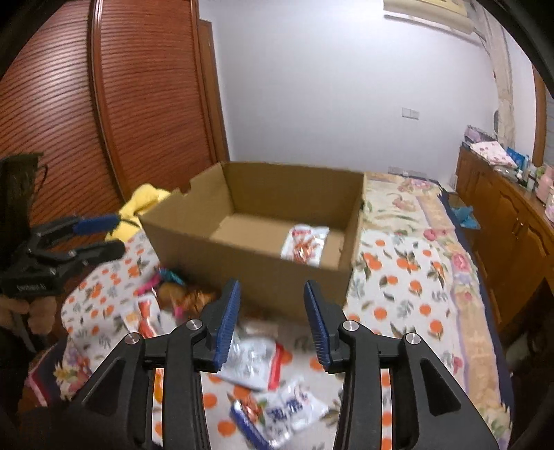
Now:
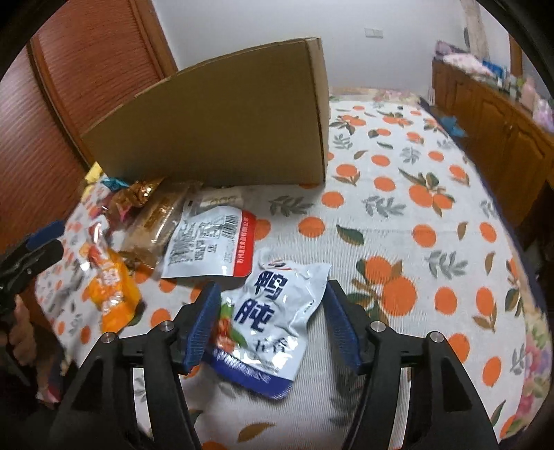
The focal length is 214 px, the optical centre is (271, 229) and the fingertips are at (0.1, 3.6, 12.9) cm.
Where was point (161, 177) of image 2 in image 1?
[212, 291]
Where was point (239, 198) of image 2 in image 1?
[276, 333]
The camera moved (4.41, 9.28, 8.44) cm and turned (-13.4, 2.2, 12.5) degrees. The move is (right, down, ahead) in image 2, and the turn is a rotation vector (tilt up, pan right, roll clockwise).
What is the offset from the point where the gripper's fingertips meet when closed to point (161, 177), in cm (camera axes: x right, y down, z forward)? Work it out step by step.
Same point in image 1: (212, 291)
Lens distortion: too large to triangulate
Estimated depth: about 20.6 cm
Right of the camera: about -12.0 cm
Down from the camera: about -5.7 cm
From the fingertips = (right, down, depth) - fingertips = (-12.0, -5.7, 20.6) - (0.1, 3.6, 12.9) = (-12.1, -9.3, 7.7) cm
Between the fingers? no
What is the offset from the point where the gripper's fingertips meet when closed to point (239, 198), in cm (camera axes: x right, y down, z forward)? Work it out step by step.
Same point in image 1: (276, 333)
Lens distortion: too large to triangulate
Estimated depth: about 17.7 cm
Right of the camera = (x - centre x) * depth / focal length = (239 - 271) * 17.7 / 214 = -2.6 cm
Down from the camera = (y - centre y) * depth / focal length = (198 - 229) * 17.7 / 214 = -2.6 cm
From the fingertips = (right, down, depth) - fingertips = (-2.6, -2.6, 17.7) - (0.1, 3.6, 12.9) = (-2.7, -6.2, 4.8) cm
Between the fingers? no
